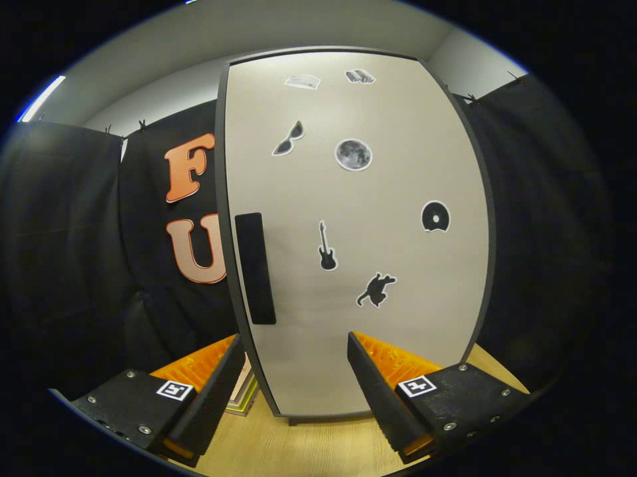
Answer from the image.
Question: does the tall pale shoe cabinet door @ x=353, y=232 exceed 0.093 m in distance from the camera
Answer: yes

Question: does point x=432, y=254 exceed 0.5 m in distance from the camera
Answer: no

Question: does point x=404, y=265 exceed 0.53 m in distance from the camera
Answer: no

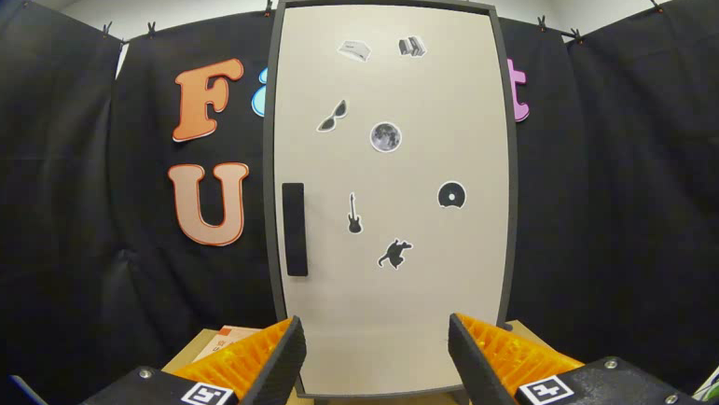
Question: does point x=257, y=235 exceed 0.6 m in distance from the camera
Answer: yes

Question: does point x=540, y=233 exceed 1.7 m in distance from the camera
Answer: no

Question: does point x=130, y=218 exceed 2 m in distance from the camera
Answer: no

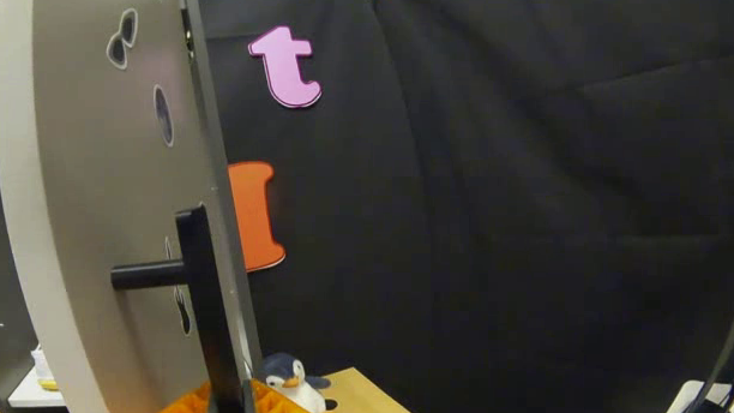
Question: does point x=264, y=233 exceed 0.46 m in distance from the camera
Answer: yes

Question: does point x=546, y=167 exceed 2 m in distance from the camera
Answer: no

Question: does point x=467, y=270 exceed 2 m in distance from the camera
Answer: no

